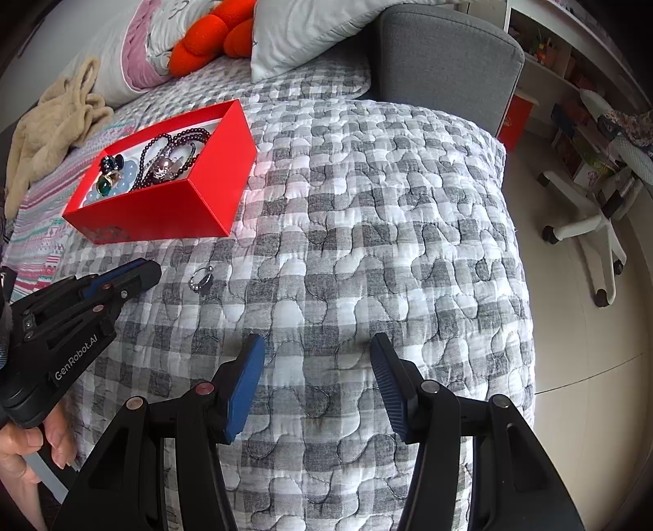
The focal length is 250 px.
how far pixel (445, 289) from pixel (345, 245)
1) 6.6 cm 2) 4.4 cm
1)
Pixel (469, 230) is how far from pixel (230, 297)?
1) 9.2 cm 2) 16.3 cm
2)
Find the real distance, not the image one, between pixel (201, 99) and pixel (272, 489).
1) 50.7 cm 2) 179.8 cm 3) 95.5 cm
1)
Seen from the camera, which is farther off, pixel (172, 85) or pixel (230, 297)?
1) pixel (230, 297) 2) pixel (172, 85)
2)
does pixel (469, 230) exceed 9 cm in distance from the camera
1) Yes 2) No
1)
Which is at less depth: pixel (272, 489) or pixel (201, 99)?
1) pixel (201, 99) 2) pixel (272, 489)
2)
